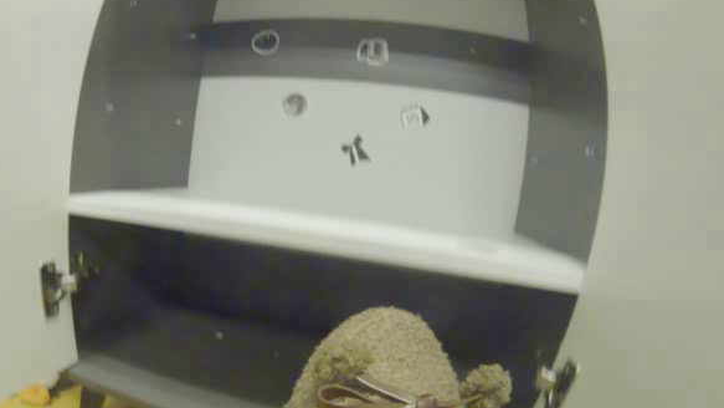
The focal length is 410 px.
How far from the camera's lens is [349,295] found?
0.540 meters

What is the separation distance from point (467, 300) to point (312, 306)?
22.1 cm

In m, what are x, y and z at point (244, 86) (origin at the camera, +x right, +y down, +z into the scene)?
(-0.171, -0.211, 0.570)

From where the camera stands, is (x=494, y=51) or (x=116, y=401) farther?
(x=494, y=51)

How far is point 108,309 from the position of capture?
1.257 feet

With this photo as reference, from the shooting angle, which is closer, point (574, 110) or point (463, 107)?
point (574, 110)

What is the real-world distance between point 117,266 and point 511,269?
422 millimetres

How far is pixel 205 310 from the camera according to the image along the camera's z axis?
0.529 meters

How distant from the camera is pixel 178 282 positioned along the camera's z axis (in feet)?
1.820

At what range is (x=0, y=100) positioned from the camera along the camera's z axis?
215 mm

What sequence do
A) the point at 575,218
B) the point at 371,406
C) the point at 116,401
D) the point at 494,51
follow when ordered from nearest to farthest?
the point at 371,406 → the point at 575,218 → the point at 116,401 → the point at 494,51

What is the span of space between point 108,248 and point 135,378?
176 millimetres

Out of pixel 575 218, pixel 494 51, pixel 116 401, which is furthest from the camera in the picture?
pixel 494 51

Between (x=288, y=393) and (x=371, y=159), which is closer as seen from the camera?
(x=288, y=393)

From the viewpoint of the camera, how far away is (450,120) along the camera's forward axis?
0.538 m

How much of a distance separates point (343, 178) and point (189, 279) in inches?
11.64

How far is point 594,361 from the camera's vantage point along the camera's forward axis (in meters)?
0.212

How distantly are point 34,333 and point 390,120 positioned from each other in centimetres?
52.3

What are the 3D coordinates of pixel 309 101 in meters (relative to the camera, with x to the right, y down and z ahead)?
(-0.070, -0.171, 0.561)

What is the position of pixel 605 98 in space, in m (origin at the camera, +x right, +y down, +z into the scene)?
(0.213, -0.112, 0.285)

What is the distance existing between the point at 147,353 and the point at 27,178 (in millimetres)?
256

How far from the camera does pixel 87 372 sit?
0.973 ft

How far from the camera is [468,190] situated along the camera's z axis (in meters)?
0.539
